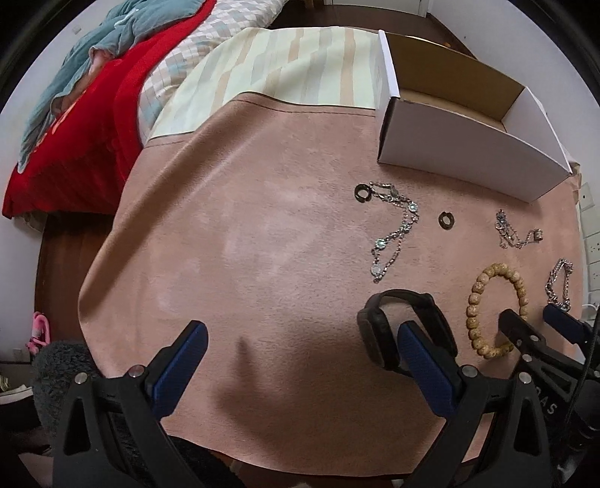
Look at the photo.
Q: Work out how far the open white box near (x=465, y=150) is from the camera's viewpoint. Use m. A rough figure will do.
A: 0.12
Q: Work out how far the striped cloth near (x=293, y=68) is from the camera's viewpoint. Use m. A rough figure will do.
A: 0.18
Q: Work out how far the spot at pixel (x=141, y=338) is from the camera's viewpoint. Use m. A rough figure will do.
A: 0.15
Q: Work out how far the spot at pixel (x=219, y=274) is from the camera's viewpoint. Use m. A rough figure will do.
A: 0.16
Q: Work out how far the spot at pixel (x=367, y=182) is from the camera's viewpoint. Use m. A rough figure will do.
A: 0.16
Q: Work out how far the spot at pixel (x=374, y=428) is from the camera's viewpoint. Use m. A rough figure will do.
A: 0.12
